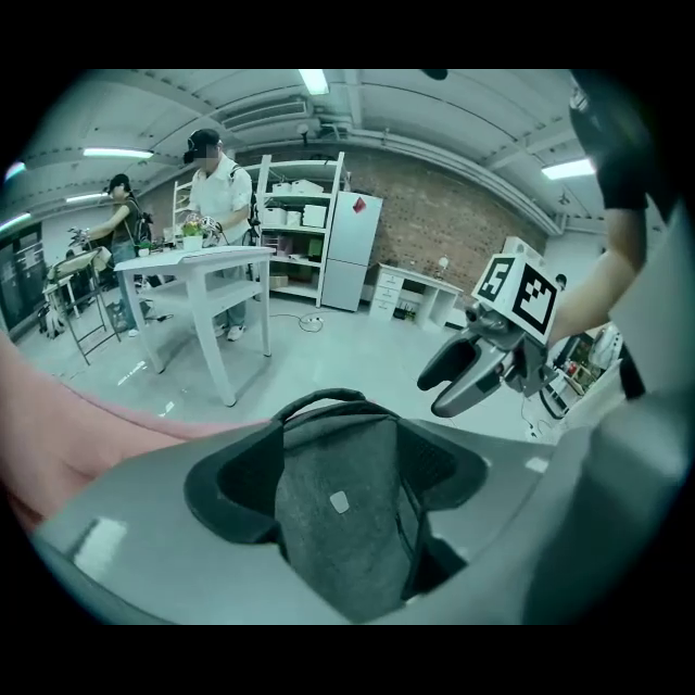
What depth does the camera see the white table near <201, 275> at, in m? The white table near <201, 275> sits 0.45 metres from the camera.
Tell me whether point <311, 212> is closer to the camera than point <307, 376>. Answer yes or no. No.
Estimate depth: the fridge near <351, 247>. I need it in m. The range from the camera to the fridge near <351, 247> is 1.85 metres.
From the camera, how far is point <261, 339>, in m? The z-distance from the camera to point <261, 339> is 1.41 metres.
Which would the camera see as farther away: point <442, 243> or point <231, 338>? Of point <442, 243> and point <231, 338>, the one with the larger depth is point <442, 243>.
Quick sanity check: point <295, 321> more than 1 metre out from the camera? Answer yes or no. Yes.
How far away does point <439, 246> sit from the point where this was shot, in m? In camera coordinates, point <439, 246> has a depth of 2.14 metres.
